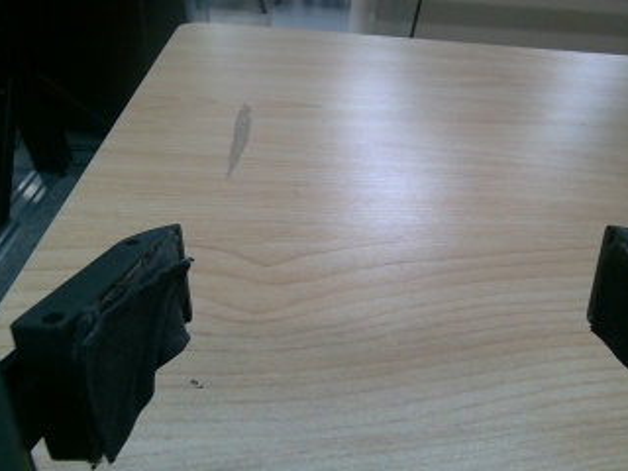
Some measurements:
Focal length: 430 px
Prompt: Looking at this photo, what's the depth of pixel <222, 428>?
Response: around 4.9 in

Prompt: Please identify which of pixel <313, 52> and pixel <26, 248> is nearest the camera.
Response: pixel <313, 52>

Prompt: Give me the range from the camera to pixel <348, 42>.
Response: around 16.9 in

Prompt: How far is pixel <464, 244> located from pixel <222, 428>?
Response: around 5.1 in

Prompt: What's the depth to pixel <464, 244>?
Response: around 7.7 in

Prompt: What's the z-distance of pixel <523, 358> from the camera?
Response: around 5.8 in

